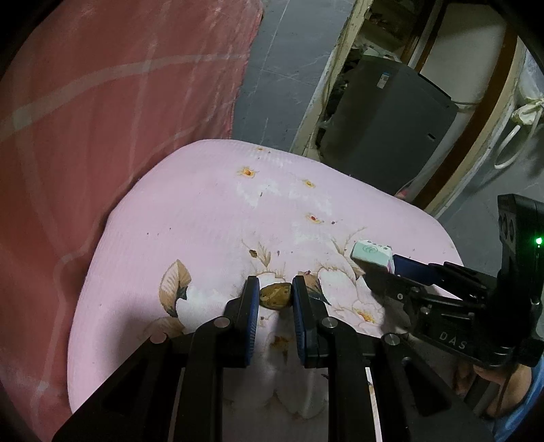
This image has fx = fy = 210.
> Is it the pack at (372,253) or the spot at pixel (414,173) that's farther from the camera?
the spot at pixel (414,173)
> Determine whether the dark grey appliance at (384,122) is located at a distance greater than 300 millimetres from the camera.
yes
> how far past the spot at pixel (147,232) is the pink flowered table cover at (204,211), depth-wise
around 25 millimetres
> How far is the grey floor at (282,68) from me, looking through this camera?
around 434 millimetres
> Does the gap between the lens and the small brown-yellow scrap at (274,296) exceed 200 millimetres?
no
